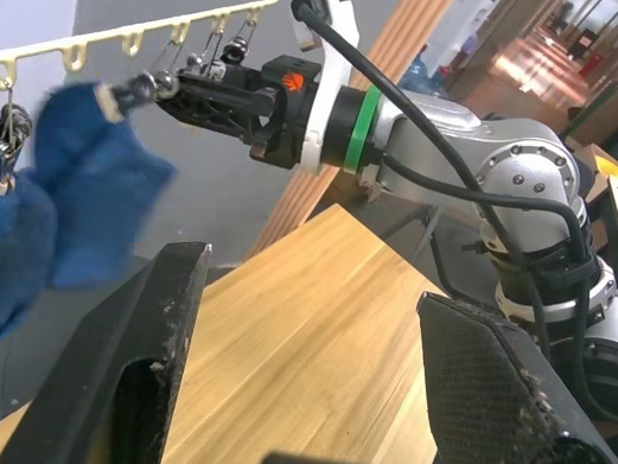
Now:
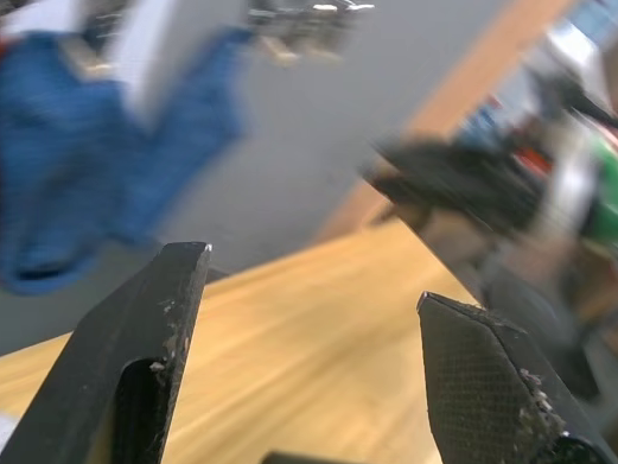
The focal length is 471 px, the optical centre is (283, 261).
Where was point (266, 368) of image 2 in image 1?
[226, 385]
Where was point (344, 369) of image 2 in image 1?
[300, 369]
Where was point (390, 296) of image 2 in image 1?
[335, 286]
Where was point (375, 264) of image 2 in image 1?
[317, 256]
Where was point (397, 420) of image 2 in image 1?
[354, 407]
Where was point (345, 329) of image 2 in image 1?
[296, 329]
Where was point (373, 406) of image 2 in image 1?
[330, 399]
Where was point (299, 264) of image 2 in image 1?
[244, 272]
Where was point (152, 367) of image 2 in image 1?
on the gripper
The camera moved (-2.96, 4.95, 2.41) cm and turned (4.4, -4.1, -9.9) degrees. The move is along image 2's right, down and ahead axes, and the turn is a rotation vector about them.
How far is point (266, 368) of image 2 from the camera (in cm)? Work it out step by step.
Same point in image 1: (226, 385)
Lens distortion: small
Corrected for the turn = (226, 385) rotated by (-4.4, 4.1, 9.9) degrees = (235, 414)
Parallax in y = 414 − 368 = 46 px
Pixels from centre = 414 − 261 = 153 px
Depth = (focal length × move down − pixels from centre × move ahead) / parallax = (471 × 4.95 − 153 × 2.41) / 46 = (2331.45 − 368.73) / 46 = 1962.72 / 46 = 42.7 cm
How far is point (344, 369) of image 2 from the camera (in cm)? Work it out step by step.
Same point in image 1: (300, 369)
Lens distortion: small
Corrected for the turn = (300, 369) rotated by (-4.4, 4.1, 9.9) degrees = (312, 412)
Parallax in y = 412 − 369 = 43 px
Pixels from centre = 412 − 261 = 151 px
Depth = (focal length × move down − pixels from centre × move ahead) / parallax = (471 × 4.95 − 151 × 2.41) / 43 = (2331.45 − 363.91) / 43 = 1967.54 / 43 = 45.8 cm
